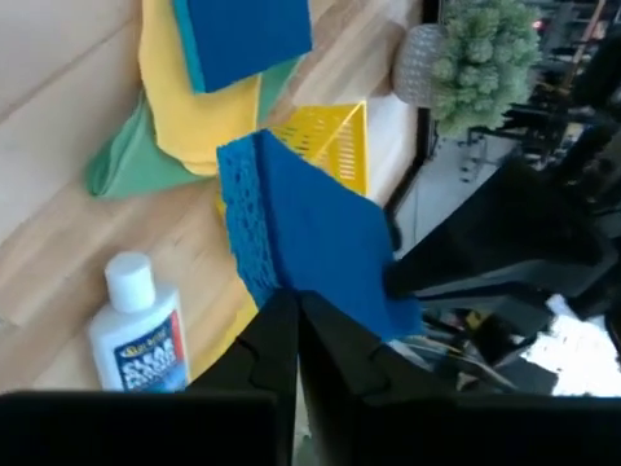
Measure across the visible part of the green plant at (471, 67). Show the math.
True size ≈ 9.5 cm
Opposite edges: (434, 67), (528, 67)
Apparent size = 528 - 434 = 94 px
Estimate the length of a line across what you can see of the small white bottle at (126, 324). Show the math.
True size ≈ 5.8 cm
Opposite edges: (90, 330), (179, 317)
Apparent size = sqrt((179 - 90)^2 + (330 - 317)^2) = 90 px
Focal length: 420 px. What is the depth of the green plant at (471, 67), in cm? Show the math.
Depth = focal length * true size / apparent size = 420 * 9.5 / 94 = 42.4 cm
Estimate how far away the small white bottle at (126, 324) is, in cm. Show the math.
Depth = focal length * true size / apparent size = 420 * 5.8 / 90 = 27.1 cm
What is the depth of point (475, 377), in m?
2.921
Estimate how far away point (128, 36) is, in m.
0.218
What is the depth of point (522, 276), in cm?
17.4
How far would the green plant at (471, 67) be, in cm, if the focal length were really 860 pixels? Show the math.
Depth = focal length * true size / apparent size = 860 * 9.5 / 94 = 86.9 cm
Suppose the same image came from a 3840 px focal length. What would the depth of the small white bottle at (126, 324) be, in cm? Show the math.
Depth = focal length * true size / apparent size = 3840 * 5.8 / 90 = 247.5 cm
